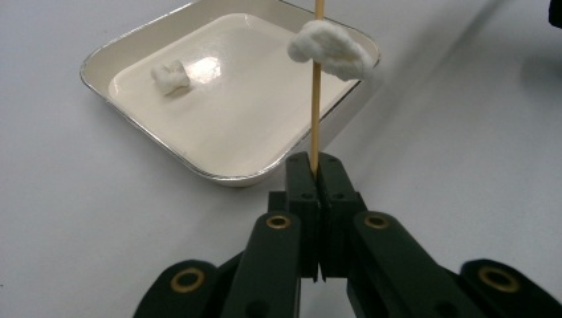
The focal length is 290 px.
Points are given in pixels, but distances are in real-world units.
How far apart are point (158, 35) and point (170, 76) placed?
0.057 m

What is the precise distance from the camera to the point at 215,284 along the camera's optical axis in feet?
0.182

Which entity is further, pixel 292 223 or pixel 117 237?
pixel 117 237

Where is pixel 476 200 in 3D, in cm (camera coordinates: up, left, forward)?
(-2.1, -9.8, 14.3)

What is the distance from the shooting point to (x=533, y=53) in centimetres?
21.7

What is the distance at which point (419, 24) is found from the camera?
0.794 ft

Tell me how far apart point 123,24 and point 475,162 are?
0.907 feet

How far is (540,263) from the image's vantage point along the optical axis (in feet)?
0.410

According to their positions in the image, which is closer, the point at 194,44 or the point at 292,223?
the point at 292,223

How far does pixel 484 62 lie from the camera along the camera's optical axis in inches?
8.27

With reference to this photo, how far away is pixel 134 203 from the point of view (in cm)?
14.1

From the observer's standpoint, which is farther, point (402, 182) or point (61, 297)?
point (402, 182)

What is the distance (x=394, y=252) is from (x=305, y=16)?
0.662ft

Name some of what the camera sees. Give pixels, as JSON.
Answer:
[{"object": "thin wooden skewer", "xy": [316, 100]}, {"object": "white marshmallow", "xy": [332, 47]}]

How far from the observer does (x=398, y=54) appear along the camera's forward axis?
0.216 meters

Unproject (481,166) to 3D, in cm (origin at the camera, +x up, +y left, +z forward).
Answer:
(-0.4, -10.9, 15.5)

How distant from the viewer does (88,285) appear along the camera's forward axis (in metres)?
0.118

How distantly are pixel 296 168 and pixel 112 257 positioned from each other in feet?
0.307
